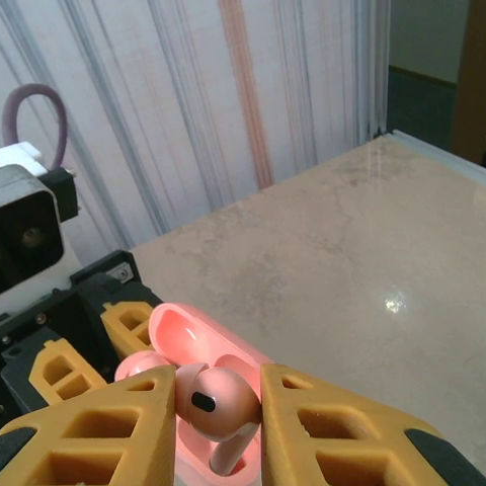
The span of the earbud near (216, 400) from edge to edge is 0.6 in.
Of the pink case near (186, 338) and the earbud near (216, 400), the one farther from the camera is the pink case.
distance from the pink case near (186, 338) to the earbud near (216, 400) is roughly 2.4 in
